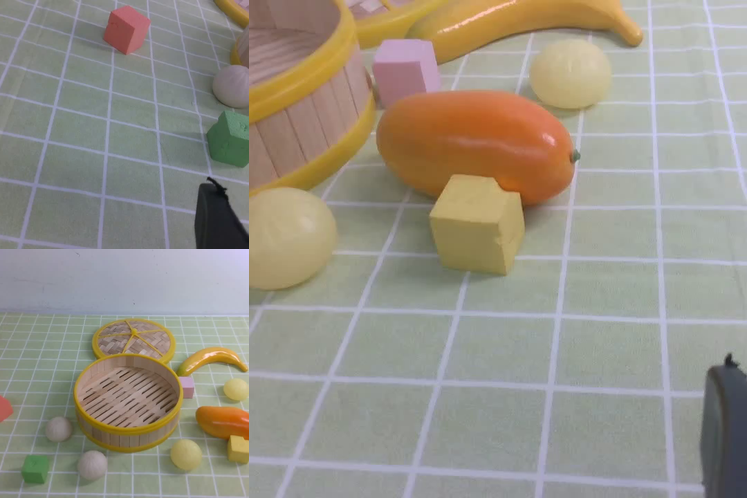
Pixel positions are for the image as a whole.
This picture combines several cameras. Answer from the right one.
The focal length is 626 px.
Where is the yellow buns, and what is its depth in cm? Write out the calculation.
Pixel: (277, 238)
Edge pixels: (261, 191), (294, 286)
Size in pixels = √((294 - 261)² + (286 - 191)²) = 101 px
True size ≈ 4.9 cm
Distance = focal length · true size / size in pixels = 626 · 4.9 / 101 = 30.4 cm
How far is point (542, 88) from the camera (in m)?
0.415
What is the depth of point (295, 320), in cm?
30.0
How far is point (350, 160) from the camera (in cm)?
39.7
